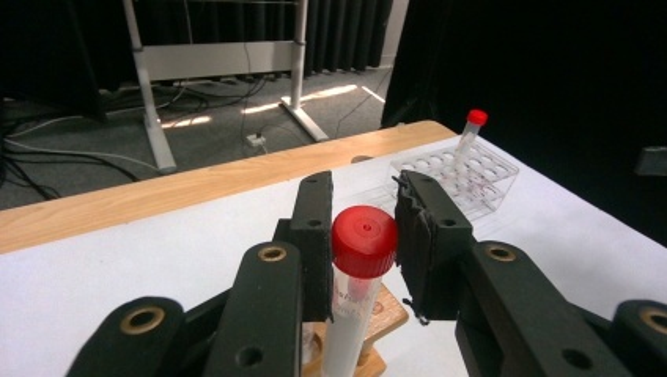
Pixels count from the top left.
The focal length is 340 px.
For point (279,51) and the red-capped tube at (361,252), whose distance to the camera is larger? Point (279,51)
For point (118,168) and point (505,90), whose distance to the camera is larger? Point (118,168)
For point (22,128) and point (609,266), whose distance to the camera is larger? Point (22,128)
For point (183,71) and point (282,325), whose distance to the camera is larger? Point (183,71)
